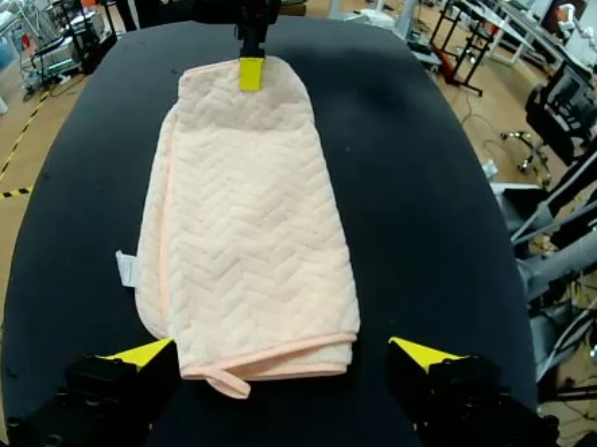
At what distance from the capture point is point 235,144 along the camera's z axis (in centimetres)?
28.9

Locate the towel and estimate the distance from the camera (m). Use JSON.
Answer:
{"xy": [247, 212], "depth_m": 0.252}

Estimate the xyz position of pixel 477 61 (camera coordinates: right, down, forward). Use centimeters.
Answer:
(141.2, -126.4, 162.8)

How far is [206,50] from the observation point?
0.434 m

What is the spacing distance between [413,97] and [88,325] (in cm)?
55.8

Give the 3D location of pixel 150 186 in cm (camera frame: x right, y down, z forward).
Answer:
(-16.3, -4.3, 28.4)

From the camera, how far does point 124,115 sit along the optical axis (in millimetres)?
341

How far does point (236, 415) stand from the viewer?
20.0cm

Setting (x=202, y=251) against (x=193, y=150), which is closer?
(x=202, y=251)

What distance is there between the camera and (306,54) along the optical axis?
17.72 inches

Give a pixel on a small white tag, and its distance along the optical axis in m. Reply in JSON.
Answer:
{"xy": [126, 263], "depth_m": 0.242}

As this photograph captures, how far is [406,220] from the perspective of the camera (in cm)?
31.1

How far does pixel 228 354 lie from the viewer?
0.193 m

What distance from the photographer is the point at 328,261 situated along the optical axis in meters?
0.240

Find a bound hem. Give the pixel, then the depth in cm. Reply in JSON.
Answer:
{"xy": [301, 345], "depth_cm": 20.3}

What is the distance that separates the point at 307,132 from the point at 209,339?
0.232 m

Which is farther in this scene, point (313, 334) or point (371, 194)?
point (371, 194)

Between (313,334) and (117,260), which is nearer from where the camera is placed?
(313,334)

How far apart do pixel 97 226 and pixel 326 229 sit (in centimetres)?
24.6
